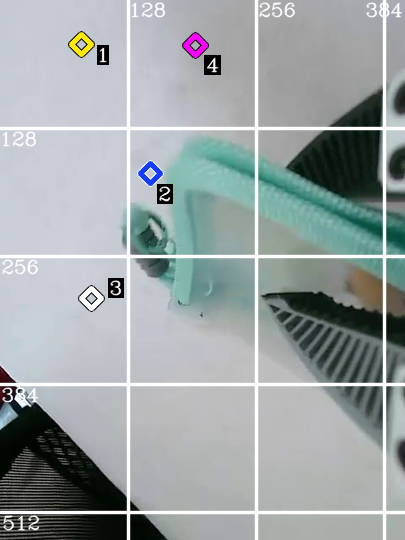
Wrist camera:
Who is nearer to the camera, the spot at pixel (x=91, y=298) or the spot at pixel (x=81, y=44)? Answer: the spot at pixel (x=81, y=44)
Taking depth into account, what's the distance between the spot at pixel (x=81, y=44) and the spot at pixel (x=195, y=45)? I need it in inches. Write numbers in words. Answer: three inches
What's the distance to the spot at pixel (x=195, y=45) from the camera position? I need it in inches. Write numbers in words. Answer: seven inches
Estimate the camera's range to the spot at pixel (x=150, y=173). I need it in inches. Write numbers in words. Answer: nine inches
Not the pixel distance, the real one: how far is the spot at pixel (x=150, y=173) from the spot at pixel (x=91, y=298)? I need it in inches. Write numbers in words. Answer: four inches
